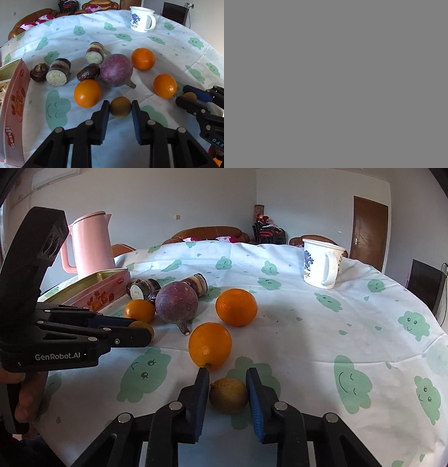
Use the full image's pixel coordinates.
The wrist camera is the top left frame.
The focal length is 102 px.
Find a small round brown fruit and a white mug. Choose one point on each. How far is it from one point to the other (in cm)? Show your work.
Small round brown fruit: pixel (120, 109), depth: about 10.8 cm
White mug: pixel (141, 19), depth: about 32.6 cm
Difference in the image plane: about 26.4 cm
Depth difference = 32.6 - 10.8 = 21.8 cm
Total distance = sqrt(difference in the image plane^2 + depth difference^2) = sqrt(26.4^2 + 21.8^2) = 34.2 cm
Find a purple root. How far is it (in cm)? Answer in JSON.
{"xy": [116, 70], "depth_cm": 12.9}
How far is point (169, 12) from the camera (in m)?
1.378
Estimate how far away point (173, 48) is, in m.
0.289
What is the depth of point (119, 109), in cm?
10.8
